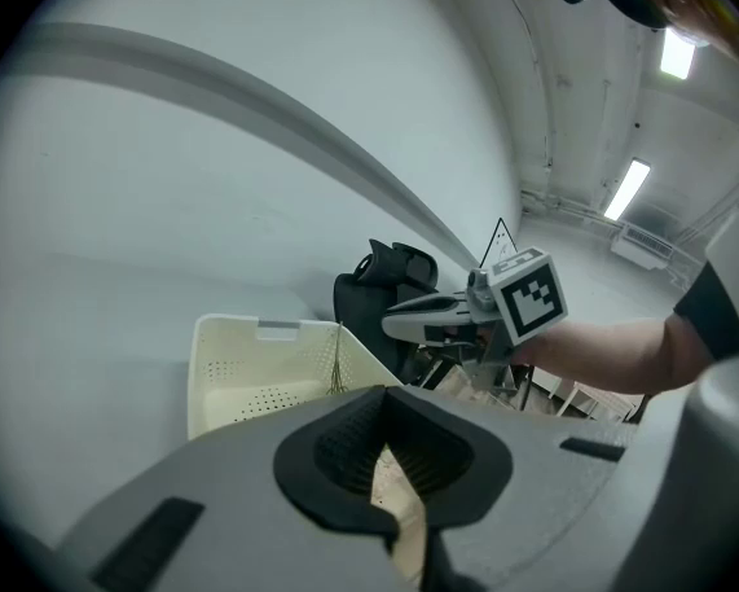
Prompt: Give me the range from the camera to the basket.
Response: Approximately 30 cm

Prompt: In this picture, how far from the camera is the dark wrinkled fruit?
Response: Not in frame

